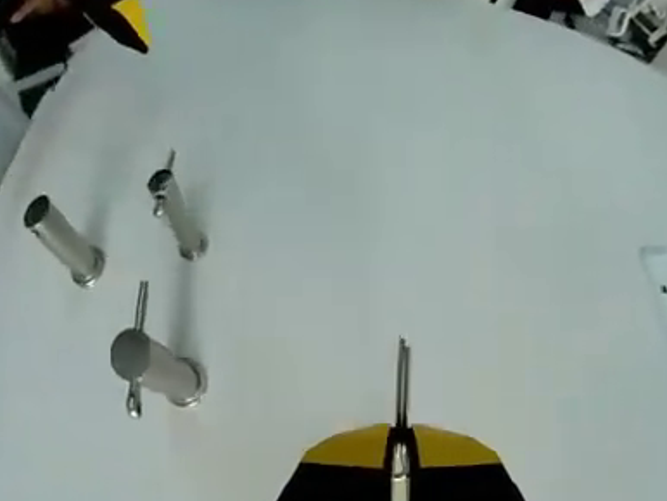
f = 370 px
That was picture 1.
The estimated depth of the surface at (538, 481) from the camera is 0.150 meters.
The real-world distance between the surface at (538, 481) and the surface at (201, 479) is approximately 0.180 meters.
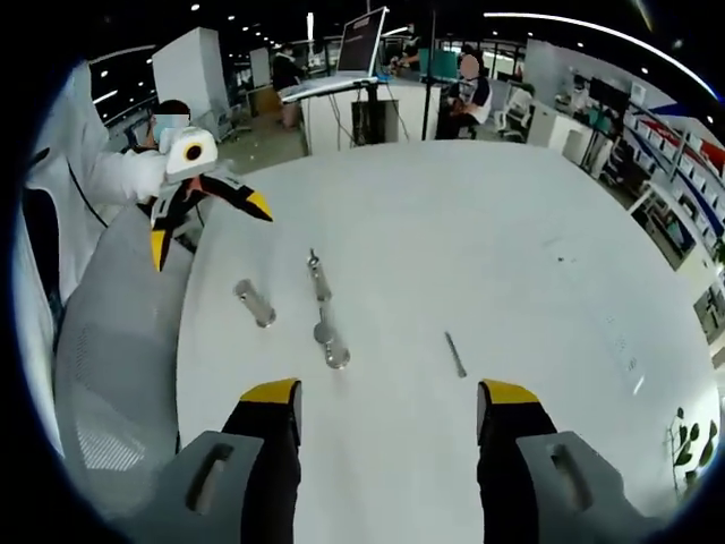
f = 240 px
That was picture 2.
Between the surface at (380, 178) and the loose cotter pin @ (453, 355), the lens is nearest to the loose cotter pin @ (453, 355).
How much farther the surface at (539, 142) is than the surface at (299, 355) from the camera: 2.072 meters.
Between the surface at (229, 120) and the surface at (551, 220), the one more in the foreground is the surface at (551, 220).
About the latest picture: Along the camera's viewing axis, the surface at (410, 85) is 1.612 meters out.
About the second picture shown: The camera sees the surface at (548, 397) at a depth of 0.187 meters.
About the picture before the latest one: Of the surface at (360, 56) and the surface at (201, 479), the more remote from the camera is the surface at (360, 56).
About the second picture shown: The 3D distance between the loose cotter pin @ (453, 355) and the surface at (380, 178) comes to 0.358 meters.
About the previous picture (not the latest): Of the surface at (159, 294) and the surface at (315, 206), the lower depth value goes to the surface at (159, 294).
